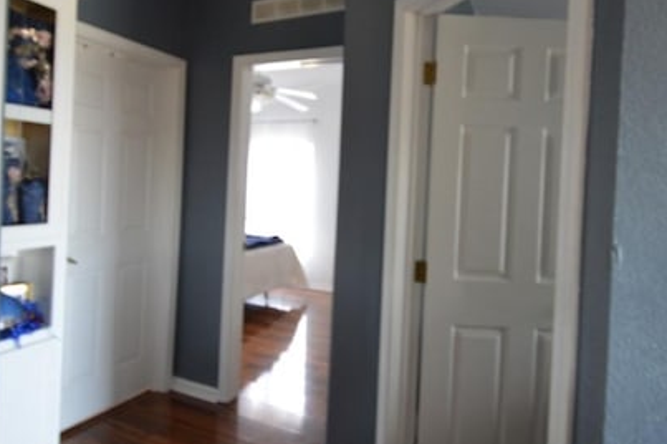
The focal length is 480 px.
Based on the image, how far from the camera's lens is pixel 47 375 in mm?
1934

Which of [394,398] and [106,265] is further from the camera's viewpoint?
[106,265]

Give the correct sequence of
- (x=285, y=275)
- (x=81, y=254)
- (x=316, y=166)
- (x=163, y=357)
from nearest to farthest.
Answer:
1. (x=81, y=254)
2. (x=163, y=357)
3. (x=285, y=275)
4. (x=316, y=166)

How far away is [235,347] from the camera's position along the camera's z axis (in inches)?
119

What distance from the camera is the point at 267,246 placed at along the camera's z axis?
505 cm

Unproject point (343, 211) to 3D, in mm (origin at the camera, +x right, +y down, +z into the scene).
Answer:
(36, -52, 2048)

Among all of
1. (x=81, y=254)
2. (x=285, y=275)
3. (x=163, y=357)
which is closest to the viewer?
(x=81, y=254)

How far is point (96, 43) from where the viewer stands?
241cm

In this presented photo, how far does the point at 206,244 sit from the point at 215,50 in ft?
3.95

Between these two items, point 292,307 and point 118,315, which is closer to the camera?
point 118,315

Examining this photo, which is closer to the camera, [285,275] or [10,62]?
[10,62]

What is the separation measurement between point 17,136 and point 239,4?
5.06ft

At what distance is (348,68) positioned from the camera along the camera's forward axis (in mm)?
1995

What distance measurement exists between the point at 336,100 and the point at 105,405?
4452 millimetres

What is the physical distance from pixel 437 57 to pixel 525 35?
1.09 ft

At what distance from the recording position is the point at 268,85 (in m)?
5.01

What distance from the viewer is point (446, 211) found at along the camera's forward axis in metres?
1.88

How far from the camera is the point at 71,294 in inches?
97.6

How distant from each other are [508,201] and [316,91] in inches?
183

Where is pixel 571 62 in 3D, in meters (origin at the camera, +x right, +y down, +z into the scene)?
(0.52, -0.35, 1.07)

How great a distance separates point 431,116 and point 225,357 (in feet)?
6.37

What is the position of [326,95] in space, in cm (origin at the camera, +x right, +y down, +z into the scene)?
(-10, -166, 613)

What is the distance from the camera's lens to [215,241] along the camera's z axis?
292 centimetres
